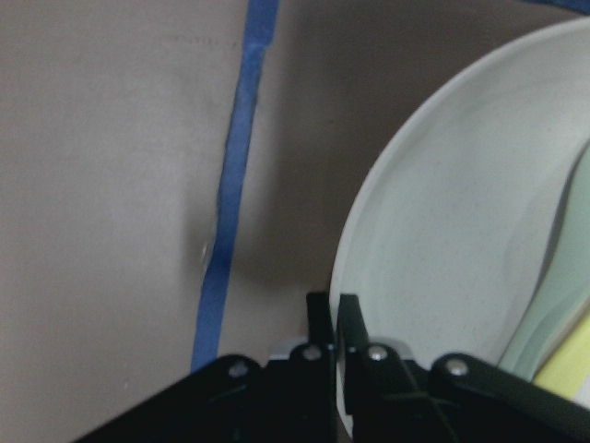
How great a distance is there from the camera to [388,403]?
0.299 feet

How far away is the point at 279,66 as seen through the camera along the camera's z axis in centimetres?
15.5

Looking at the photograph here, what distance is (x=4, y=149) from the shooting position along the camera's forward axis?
151 mm

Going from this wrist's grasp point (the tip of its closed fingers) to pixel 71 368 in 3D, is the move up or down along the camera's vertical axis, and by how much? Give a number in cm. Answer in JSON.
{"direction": "down", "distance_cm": 2.3}

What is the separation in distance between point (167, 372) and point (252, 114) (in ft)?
0.37

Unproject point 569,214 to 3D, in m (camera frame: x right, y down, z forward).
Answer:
(0.102, -0.002, 0.164)

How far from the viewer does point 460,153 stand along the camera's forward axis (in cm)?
15.4

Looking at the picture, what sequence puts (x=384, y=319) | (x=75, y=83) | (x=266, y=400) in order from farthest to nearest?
(x=384, y=319), (x=75, y=83), (x=266, y=400)

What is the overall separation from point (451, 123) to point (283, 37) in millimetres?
66

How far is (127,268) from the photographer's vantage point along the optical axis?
16.8 centimetres

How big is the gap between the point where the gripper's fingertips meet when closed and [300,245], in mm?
35

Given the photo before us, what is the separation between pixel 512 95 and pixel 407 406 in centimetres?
11.3

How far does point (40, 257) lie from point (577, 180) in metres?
0.20

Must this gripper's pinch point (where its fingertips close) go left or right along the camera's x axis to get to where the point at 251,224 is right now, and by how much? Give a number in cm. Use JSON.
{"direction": "left", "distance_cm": 3.2}

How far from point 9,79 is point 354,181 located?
12.6cm

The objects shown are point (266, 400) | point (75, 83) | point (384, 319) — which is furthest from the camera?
point (384, 319)

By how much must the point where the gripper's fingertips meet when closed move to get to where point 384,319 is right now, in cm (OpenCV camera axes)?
(2.1, 0.1, 1.3)

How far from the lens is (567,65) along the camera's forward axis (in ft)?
0.48

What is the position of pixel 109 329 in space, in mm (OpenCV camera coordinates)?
(-78, 45, 175)

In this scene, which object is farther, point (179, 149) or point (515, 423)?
point (179, 149)

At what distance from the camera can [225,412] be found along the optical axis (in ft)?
0.34

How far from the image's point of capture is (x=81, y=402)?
7.19 inches

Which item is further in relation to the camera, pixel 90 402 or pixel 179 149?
pixel 90 402

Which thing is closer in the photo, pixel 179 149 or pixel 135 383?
pixel 179 149

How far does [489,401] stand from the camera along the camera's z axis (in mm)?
98

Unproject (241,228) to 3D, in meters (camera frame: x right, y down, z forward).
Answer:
(-0.024, 0.003, 0.170)

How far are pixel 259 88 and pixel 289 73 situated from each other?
1.2 centimetres
